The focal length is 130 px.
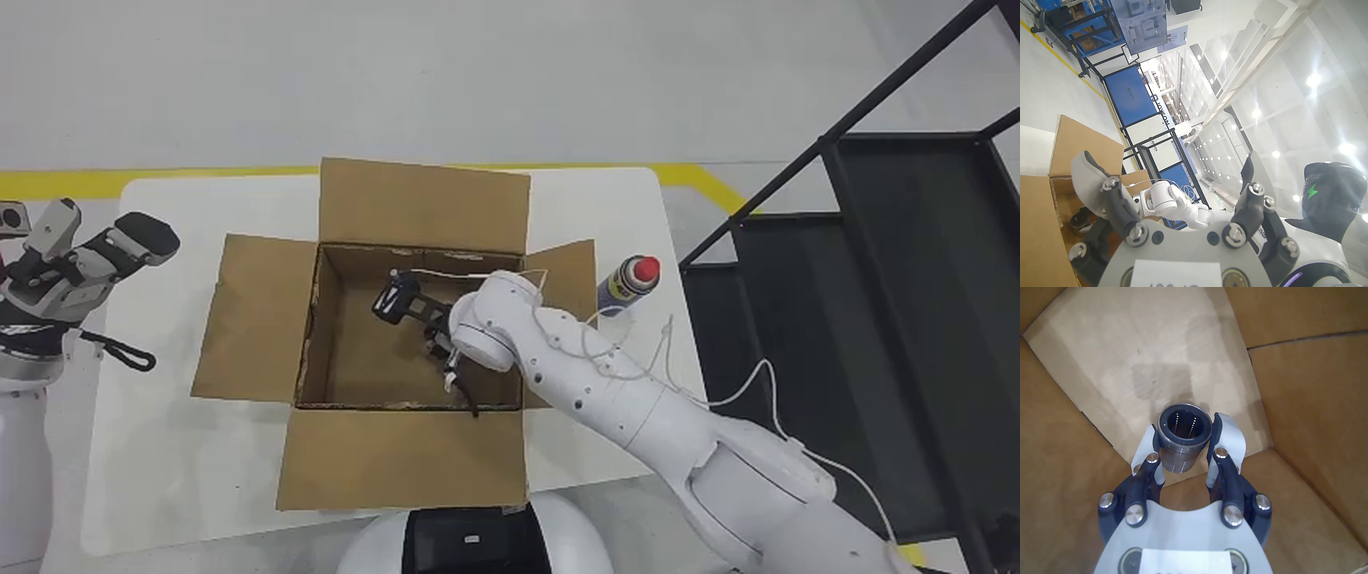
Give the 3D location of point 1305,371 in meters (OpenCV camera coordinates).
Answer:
(0.076, -0.036, 0.079)

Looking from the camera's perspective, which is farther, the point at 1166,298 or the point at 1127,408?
the point at 1127,408

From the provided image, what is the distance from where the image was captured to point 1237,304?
0.364 feet

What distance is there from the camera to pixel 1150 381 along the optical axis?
0.503 feet

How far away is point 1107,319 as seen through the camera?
125 mm

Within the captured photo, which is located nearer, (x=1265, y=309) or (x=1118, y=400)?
(x=1265, y=309)

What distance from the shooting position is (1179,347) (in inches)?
5.44

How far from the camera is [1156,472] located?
0.087 m

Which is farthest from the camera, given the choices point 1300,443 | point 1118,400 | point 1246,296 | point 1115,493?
point 1118,400

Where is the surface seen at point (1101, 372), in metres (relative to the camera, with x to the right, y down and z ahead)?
(-0.102, -0.064, 0.148)

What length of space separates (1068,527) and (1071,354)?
176 mm

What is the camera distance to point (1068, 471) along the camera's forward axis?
0.127 m

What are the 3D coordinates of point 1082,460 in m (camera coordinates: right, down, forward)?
(-0.122, 0.039, 0.145)

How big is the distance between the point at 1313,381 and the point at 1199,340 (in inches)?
4.35

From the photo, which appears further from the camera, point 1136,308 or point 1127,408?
point 1127,408

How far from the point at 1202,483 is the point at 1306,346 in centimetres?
19.9

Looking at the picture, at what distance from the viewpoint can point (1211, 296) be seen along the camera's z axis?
118 millimetres

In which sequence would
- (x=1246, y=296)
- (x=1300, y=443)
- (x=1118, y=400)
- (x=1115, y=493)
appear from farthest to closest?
(x=1118, y=400), (x=1300, y=443), (x=1246, y=296), (x=1115, y=493)

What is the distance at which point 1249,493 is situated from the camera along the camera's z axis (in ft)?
0.241

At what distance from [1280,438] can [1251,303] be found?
0.144 meters

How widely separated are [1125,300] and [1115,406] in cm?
11.4

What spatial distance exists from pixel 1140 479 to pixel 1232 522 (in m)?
0.052

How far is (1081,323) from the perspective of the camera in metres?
0.125
